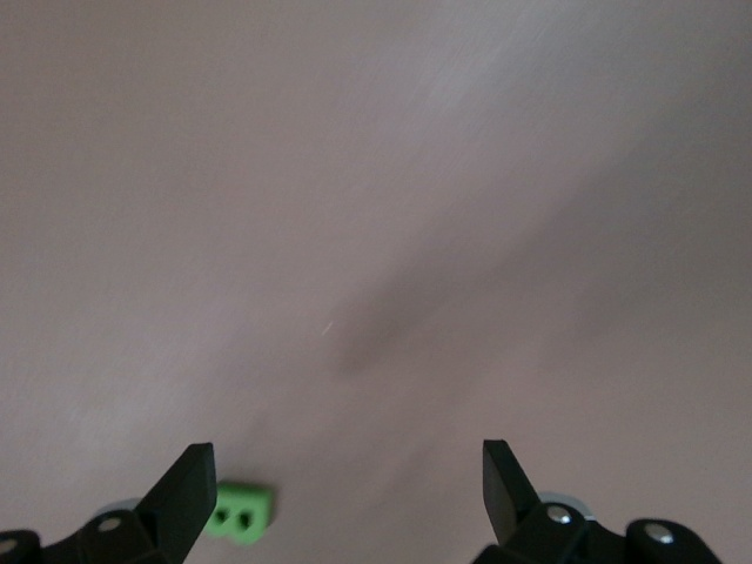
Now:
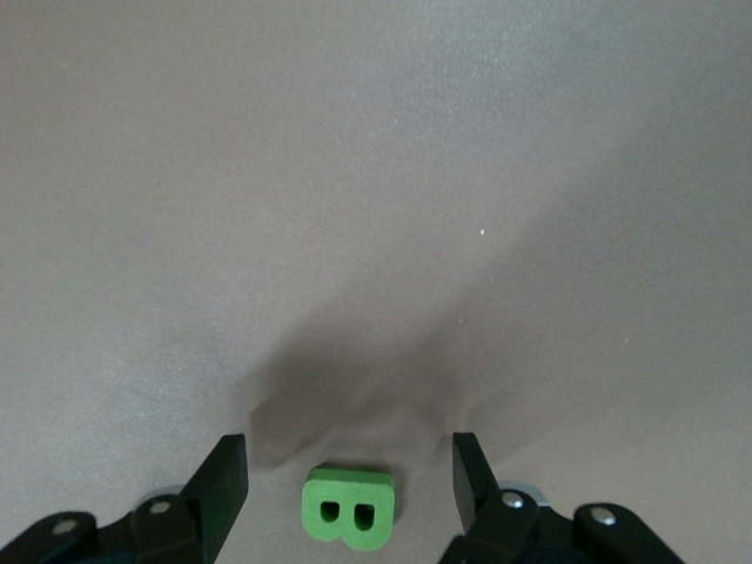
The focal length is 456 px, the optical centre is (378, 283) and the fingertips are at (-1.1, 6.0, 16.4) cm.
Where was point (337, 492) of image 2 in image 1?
[225, 503]
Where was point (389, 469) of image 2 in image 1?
[266, 486]
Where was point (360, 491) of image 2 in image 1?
[243, 502]
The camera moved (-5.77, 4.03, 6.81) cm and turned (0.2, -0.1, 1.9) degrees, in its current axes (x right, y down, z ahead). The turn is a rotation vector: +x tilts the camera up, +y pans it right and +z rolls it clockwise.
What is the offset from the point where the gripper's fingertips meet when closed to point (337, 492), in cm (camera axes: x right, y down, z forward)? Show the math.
In image 1: (225, 503)
Lens distortion: small
Without the rotation = (225, 503) rotated by (-0.2, 0.1, -1.9) degrees = (233, 510)
Disparity in x = 233 - 337 = -104 px
Pixels from centre = 233 - 378 = -145 px
Depth = (focal length * move right - pixels from centre * move ahead) / disparity = (456 * (-5.77) - (-145) * 6.81) / (-104) = (-2631.12 - (-987.45)) / (-104) = -1643.67 / (-104) = 15.8 cm
Right of the camera = (x - centre x) * depth / focal length = (337 - 378) * 15.8 / 456 = -1.4 cm
Down from the camera = (y - centre y) * depth / focal length = (492 - 283) * 15.8 / 456 = 7.2 cm
Offset = (right, down, depth) - fingertips = (-1.4, 7.2, 15.8) - (-1.1, 6.0, 16.4) = (-0.3, 1.2, -0.6) cm
If I closed now, would that point be between the fingertips? maybe
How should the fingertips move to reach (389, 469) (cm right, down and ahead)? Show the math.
In image 1: (266, 486)
Lens distortion: small
Without the rotation = (266, 486) rotated by (-0.2, 0.1, -1.9) degrees = (273, 491)
Disparity in x = 273 - 389 = -116 px
Pixels from centre = 273 - 378 = -105 px
Depth = (focal length * move right - pixels from centre * move ahead) / disparity = (456 * (-5.77) - (-105) * 6.81) / (-116) = (-2631.12 - (-715.05)) / (-116) = -1916.07 / (-116) = 16.5 cm
Right of the camera = (x - centre x) * depth / focal length = (389 - 378) * 16.5 / 456 = 0.4 cm
Down from the camera = (y - centre y) * depth / focal length = (469 - 283) * 16.5 / 456 = 6.7 cm
Offset = (right, down, depth) - fingertips = (0.4, 6.7, 16.5) - (-1.1, 6.0, 16.4) = (1.5, 0.7, 0.1) cm
If I closed now, would that point be between the fingertips? yes
